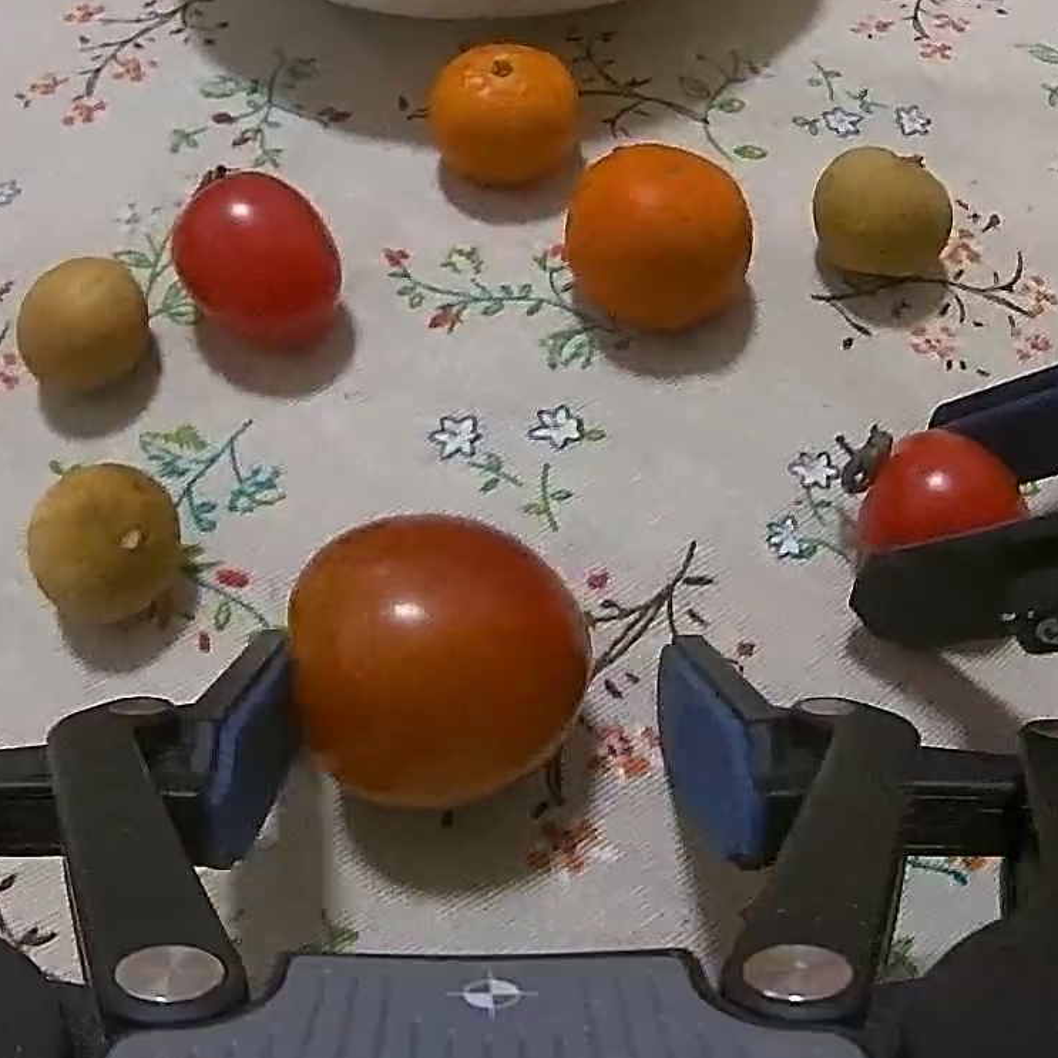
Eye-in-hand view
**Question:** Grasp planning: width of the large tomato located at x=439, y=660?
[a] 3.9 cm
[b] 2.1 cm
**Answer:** [a]

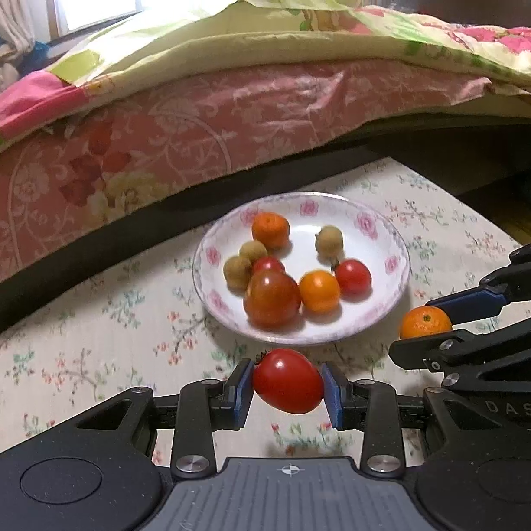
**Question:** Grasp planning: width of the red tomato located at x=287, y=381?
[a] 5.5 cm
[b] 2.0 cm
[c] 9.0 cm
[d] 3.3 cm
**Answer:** [d]

